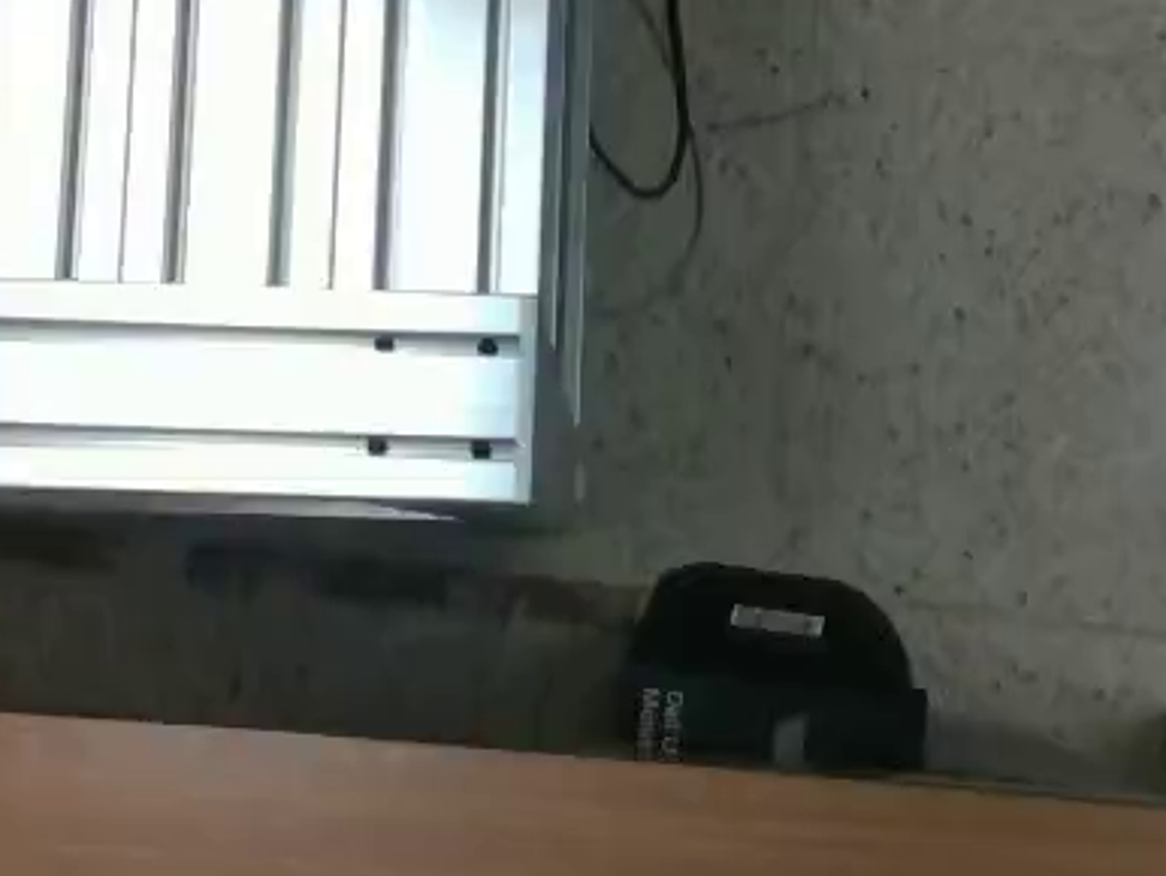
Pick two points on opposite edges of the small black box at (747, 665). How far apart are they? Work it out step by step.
Actual span: about 14.1 cm
Edges: (628, 657), (914, 677)
Span in the image = sqrt((914 - 628)^2 + (677 - 657)^2) = 287 px
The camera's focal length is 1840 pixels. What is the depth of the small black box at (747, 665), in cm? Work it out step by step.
Distance from the camera = focal length * actual span / span in the image = 1840 * 14.1 / 287 = 90.4 cm
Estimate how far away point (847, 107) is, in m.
1.354
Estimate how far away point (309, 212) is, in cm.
59.1
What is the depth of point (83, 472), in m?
0.575
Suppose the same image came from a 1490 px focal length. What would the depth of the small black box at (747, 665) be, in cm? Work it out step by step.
Distance from the camera = focal length * actual span / span in the image = 1490 * 14.1 / 287 = 73.2 cm
